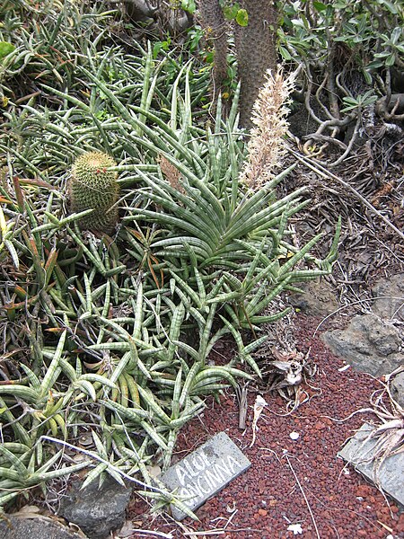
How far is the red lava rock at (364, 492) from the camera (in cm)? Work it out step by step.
Opposite edges: (355, 491), (371, 491)
Physical size ~ 5.9 cm
Size in pixels = 371 - 355 = 16 px
Focal length ~ 530 px
Distance from the camera = focal length * physical size / size in pixels = 530 * 5.9 / 16 = 195.4 cm
